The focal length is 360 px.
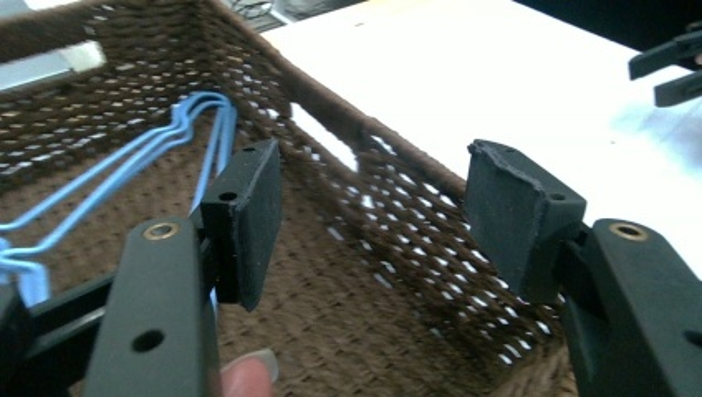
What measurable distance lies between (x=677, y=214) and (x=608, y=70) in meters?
0.251

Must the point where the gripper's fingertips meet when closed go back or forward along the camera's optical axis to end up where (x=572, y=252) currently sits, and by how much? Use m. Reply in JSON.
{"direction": "back", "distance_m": 0.030}

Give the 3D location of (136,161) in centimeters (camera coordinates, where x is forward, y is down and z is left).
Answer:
(31.3, -3.3, 18.8)

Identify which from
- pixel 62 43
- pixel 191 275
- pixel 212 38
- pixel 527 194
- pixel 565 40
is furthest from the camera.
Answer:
pixel 565 40

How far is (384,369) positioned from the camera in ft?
0.725

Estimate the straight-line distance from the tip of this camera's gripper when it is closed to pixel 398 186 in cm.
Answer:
10.2

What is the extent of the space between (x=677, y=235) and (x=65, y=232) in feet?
1.621

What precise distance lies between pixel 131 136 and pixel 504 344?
0.360 m

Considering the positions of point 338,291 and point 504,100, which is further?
point 504,100

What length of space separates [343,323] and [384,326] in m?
0.028

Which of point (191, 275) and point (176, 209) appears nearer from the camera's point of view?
point (191, 275)

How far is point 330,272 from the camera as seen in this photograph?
0.863 feet

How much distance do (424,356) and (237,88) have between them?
0.882ft

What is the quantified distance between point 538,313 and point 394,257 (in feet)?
0.309

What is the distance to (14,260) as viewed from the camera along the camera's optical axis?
243 mm

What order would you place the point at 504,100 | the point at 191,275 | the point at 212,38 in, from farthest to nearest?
the point at 504,100 > the point at 212,38 > the point at 191,275

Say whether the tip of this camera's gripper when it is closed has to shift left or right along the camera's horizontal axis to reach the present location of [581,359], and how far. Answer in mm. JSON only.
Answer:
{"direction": "right", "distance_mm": 40}

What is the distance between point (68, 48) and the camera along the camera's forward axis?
29.6 cm

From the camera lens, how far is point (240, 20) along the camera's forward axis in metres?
0.272

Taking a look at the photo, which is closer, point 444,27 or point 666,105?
point 666,105

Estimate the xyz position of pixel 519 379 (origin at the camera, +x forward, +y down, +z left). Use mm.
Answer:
(157, 80, -74)

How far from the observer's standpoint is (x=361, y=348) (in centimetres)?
22.9

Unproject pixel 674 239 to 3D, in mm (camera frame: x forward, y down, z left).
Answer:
(302, 34, -274)

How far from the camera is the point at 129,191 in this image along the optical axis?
301mm

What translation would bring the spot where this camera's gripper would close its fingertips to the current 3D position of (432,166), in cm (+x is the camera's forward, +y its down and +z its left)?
(7.3, -1.2, -3.6)

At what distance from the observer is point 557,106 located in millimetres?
419

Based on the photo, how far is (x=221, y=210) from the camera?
7.7cm
